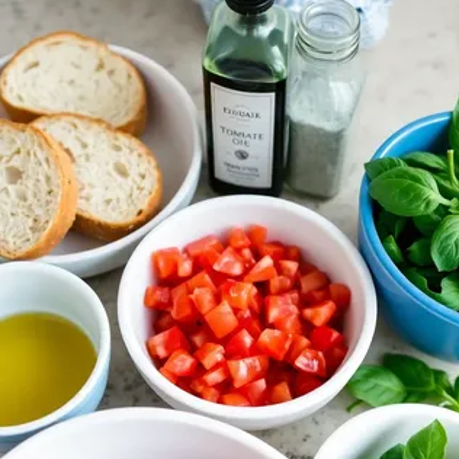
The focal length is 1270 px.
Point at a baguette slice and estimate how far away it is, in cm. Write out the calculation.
Location: (108, 175)
Endpoints: (68, 114), (138, 227)
Span in the image = √((138 - 68)² + (227 - 114)²) = 133 px
Physical span ≈ 7.9 cm
Depth = focal length · physical span / span in the image = 1270 · 7.9 / 133 = 75.4 cm
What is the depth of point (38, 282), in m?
0.71
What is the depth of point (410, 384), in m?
0.72
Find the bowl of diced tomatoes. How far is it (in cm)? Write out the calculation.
Location: (246, 310)
Endpoints: (118, 301), (374, 318)
Span in the image = √((374 - 118)² + (318 - 301)²) = 257 px
Physical span ≈ 14.3 cm
Depth = focal length · physical span / span in the image = 1270 · 14.3 / 257 = 70.7 cm
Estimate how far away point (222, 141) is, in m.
0.74
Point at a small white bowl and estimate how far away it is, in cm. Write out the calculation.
Location: (286, 231)
Endpoints: (118, 304), (374, 289)
Span in the image = √((374 - 118)² + (304 - 289)²) = 256 px
Physical span ≈ 14.4 cm
Depth = focal length · physical span / span in the image = 1270 · 14.4 / 256 = 71.4 cm
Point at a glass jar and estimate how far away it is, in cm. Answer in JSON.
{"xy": [323, 95], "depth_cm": 73.2}
